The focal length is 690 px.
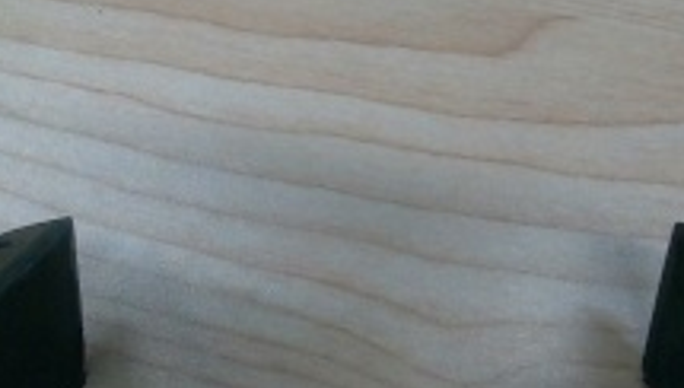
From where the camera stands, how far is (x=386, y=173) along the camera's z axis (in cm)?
11.6

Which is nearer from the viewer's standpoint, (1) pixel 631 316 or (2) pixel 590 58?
(1) pixel 631 316

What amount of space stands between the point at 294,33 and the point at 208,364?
2.53 inches

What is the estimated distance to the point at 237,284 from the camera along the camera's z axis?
105mm

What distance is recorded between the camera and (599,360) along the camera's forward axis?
102 mm

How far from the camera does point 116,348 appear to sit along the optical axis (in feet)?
0.324

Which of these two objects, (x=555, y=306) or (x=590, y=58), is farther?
(x=590, y=58)

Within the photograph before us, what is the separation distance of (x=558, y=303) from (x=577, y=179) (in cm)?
2.3

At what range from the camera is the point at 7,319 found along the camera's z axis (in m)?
0.068

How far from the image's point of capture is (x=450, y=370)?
100mm

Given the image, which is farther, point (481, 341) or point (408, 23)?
point (408, 23)

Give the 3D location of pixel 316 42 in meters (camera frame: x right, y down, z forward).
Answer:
(-0.005, -0.028, 0.130)

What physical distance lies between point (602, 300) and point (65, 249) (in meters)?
0.078

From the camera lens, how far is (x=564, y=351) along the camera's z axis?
0.336 ft

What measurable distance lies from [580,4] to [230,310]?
8.9cm

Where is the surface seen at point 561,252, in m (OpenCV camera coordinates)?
(0.034, 0.009, 0.110)

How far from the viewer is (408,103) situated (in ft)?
0.406

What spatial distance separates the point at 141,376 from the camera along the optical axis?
97mm

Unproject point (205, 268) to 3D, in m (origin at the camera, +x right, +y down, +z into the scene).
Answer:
(-0.021, 0.012, 0.106)

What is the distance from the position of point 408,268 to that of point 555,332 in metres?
0.023
